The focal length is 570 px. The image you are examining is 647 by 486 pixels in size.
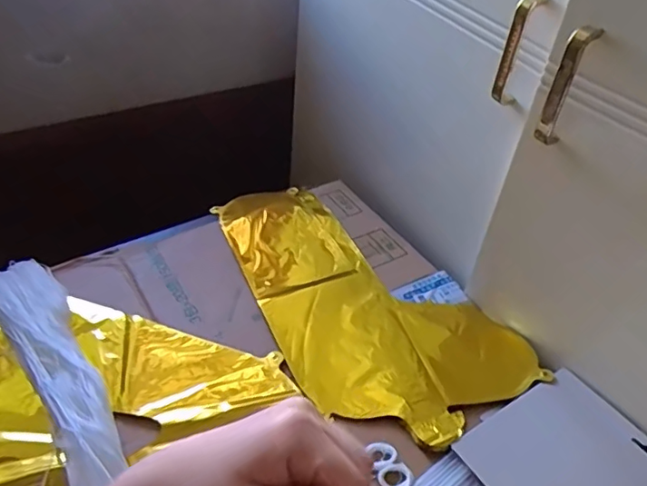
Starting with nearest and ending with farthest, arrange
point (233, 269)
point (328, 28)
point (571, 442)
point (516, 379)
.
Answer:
point (571, 442) < point (516, 379) < point (233, 269) < point (328, 28)

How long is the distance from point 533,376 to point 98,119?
2.614 ft

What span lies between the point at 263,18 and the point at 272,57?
0.302 ft

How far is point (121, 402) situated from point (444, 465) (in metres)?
0.30

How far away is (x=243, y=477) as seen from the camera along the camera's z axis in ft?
0.77

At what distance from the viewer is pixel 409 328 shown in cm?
62.1

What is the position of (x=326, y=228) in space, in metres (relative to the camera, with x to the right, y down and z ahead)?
(0.003, -0.019, 0.731)

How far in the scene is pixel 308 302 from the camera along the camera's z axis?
63.4cm

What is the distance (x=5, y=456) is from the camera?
19.00 inches

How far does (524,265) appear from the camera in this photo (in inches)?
24.42

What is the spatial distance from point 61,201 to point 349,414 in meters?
0.79

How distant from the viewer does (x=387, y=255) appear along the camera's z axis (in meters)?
0.71

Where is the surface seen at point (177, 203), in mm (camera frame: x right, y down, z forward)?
(-299, -80, 1152)

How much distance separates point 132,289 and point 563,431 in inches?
18.35

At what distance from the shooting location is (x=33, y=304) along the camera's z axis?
0.56 metres

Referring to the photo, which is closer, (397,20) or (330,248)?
(330,248)

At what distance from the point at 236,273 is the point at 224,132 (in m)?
0.48

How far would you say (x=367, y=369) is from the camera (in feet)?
1.87

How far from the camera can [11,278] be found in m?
0.61

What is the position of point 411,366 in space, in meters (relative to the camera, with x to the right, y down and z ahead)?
(0.090, 0.126, 0.579)

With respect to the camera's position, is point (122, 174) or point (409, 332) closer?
point (409, 332)

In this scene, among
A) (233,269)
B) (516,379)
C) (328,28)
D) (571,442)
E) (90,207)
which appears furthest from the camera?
(90,207)

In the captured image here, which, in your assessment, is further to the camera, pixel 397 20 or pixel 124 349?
pixel 397 20
